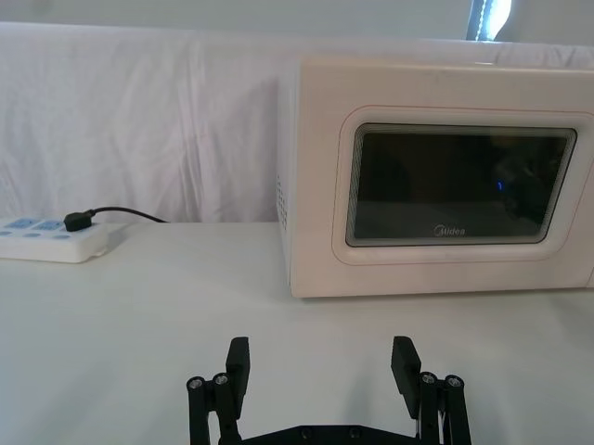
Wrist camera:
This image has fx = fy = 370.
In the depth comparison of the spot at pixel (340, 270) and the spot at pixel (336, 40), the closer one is the spot at pixel (340, 270).
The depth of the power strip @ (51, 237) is 0.471 m.
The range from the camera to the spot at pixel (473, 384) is 0.305 m.
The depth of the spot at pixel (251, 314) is 0.386 m.
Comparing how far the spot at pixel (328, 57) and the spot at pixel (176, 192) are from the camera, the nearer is the spot at pixel (328, 57).
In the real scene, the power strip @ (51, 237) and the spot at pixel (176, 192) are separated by 0.228 m, point to point.
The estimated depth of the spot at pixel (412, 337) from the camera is 0.355 m.
